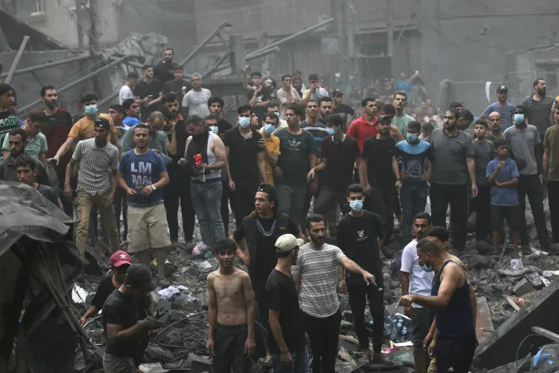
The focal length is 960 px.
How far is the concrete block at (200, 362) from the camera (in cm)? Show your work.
Endpoints: (186, 362), (211, 362)
Real size ~ 27.4 cm
Size in the image = 211 - 186 = 25 px
Distance = focal length * real size / size in the image = 960 * 27.4 / 25 = 1052.2 cm
